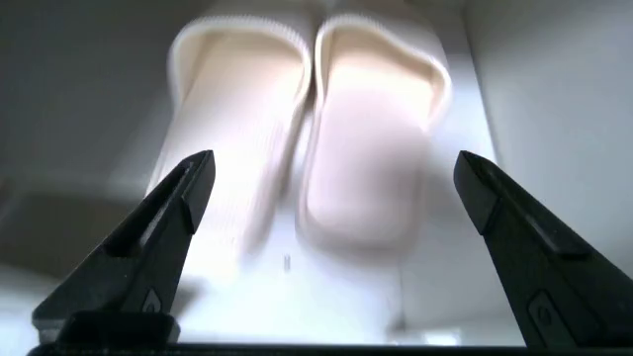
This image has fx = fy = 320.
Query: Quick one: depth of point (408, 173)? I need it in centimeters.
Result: 20.3 cm
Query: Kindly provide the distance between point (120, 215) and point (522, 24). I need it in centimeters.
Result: 29.5 cm
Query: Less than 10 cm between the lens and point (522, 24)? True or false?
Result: false
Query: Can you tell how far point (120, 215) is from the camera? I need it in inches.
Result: 7.5 in
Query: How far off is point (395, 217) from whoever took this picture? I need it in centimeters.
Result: 19.0 cm
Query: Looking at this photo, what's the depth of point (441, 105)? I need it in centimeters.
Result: 22.0 cm
